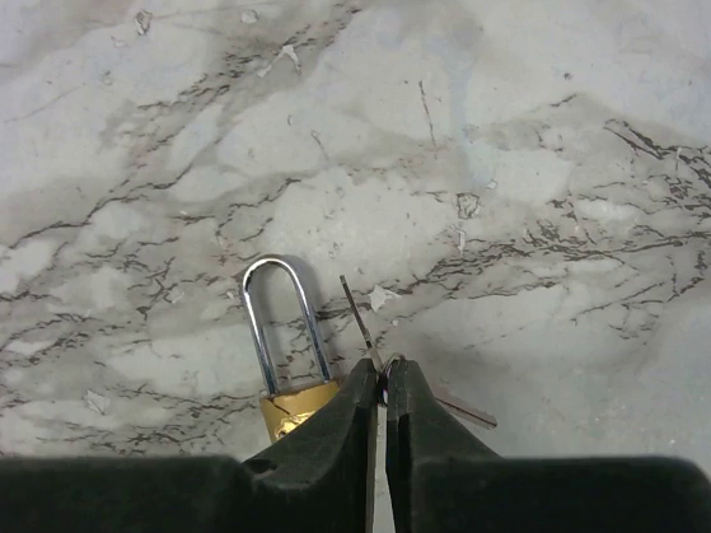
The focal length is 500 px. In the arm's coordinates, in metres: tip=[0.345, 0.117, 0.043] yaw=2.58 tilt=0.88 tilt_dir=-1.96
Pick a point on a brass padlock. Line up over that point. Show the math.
Brass padlock: pixel (286, 410)
Going straight down, the gripper lands at: (401, 359)
Error right in the image ≈ -0.039 m
Error up in the image ≈ -0.017 m
Image right, in the arm's axes = (cos(yaw), sin(yaw)) = (cos(2.58), sin(2.58)) = (-0.846, 0.533)
Image up, in the arm's axes = (-sin(yaw), cos(yaw)) = (-0.533, -0.846)
Move = error right × image right + error up × image up = -0.039 × (-0.846, 0.533) + (-0.017) × (-0.533, -0.846) = (0.042, -0.006) m
New position = tip + move = (0.345, 0.117) + (0.042, -0.006) = (0.387, 0.111) m
Length of the move = √(0.042² + (-0.006)²) = 0.042 m
Lined up to begin with (within 0.02 m)? 0.042 ≥ 0.02, so no
